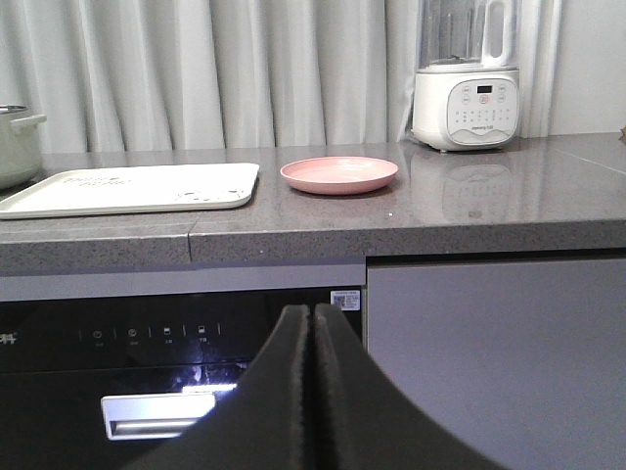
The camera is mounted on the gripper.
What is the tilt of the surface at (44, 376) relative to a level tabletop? 86 degrees
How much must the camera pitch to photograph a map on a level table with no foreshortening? 69 degrees
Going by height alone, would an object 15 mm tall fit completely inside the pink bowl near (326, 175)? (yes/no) yes
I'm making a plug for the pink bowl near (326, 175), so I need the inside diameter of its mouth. 182 mm
